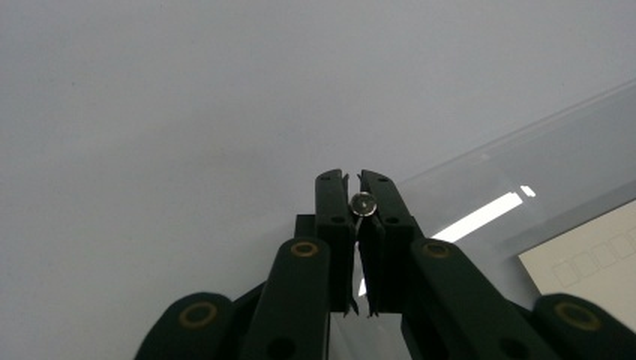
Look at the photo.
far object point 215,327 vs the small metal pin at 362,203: the small metal pin at 362,203
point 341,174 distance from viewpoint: 0.109 m
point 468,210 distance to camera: 0.149 m
